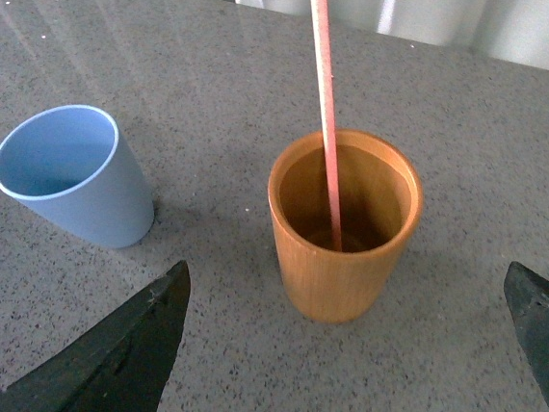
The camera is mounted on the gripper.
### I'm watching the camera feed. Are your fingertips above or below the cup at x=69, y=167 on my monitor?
below

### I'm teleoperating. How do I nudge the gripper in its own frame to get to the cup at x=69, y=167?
left by 19.3 centimeters, down by 6.5 centimeters, forward by 18.5 centimeters

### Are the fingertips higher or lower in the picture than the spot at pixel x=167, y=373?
higher

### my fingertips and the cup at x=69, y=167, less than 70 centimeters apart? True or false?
true

